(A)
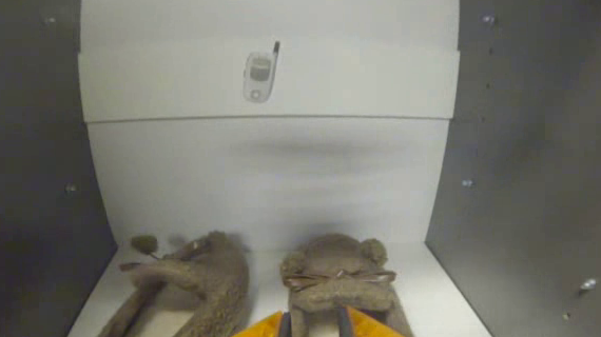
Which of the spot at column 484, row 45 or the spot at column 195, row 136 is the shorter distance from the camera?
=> the spot at column 484, row 45
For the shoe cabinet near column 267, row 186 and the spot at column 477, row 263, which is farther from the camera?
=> the shoe cabinet near column 267, row 186
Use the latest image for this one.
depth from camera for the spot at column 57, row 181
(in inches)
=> 9.0 in
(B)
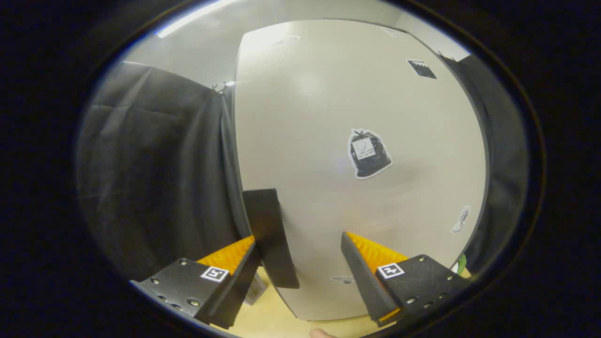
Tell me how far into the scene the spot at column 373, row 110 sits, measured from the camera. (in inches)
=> 6.0 in
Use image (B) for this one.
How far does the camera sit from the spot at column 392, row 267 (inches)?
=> 2.7 in
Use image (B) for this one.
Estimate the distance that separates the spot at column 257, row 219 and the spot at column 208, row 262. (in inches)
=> 2.5 in
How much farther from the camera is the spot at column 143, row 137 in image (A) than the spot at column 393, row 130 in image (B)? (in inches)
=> 5.5 in
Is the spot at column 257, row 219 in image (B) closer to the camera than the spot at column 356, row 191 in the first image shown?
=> yes
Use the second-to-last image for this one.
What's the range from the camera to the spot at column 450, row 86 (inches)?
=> 11.2 in
